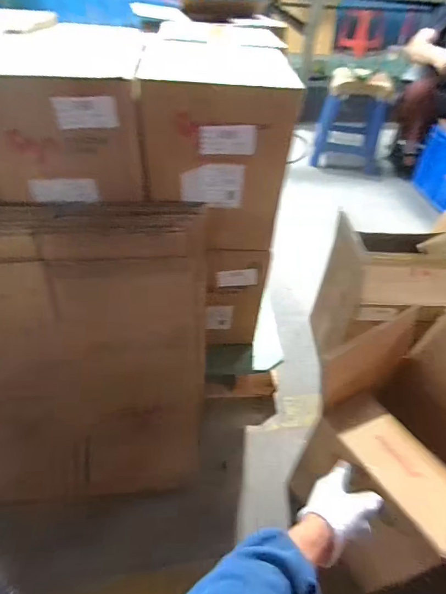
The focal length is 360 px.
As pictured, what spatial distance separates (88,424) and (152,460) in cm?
15.8

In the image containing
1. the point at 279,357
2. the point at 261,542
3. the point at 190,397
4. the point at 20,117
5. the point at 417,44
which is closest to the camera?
the point at 261,542

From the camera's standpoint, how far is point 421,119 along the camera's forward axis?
1828mm

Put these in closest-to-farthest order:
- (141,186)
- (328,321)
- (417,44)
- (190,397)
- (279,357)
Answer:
(141,186)
(190,397)
(279,357)
(328,321)
(417,44)

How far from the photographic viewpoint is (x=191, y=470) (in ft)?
2.54

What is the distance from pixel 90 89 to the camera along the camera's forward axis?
19.83 inches

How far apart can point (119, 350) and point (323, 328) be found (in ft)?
1.86

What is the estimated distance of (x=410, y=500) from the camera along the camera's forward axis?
1.796 ft

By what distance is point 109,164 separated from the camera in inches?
22.38

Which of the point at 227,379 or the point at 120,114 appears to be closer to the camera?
the point at 120,114

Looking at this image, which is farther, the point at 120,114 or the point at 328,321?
the point at 328,321

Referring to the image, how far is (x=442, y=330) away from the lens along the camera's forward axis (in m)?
0.63

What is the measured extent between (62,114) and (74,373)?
487 mm

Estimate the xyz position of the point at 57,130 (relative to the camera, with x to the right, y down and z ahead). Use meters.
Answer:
(-0.242, -0.243, 0.531)

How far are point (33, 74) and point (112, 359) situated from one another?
0.50 meters

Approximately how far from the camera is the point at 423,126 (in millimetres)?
1808

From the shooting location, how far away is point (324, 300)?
1017 mm

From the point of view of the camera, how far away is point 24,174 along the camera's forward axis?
0.58 metres

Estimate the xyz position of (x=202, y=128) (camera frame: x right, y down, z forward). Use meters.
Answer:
(-0.031, -0.251, 0.542)

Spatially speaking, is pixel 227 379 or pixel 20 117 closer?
pixel 20 117

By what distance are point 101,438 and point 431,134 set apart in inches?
73.10

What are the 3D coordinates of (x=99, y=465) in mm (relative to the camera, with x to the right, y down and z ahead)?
(-264, 359, 773)

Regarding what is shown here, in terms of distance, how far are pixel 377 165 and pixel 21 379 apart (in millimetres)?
1836
